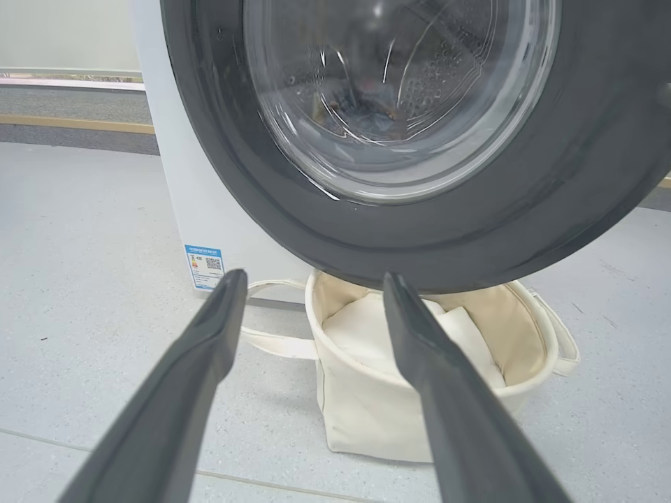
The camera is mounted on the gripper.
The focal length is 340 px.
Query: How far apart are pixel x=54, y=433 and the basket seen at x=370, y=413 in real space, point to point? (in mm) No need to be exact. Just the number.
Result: 484
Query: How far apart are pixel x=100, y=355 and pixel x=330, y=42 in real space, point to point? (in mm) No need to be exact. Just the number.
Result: 641
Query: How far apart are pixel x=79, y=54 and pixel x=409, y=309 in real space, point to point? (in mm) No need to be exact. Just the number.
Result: 1788
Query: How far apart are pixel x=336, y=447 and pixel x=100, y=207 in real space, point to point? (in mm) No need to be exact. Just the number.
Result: 944
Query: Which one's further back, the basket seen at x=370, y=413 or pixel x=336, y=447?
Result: pixel x=336, y=447
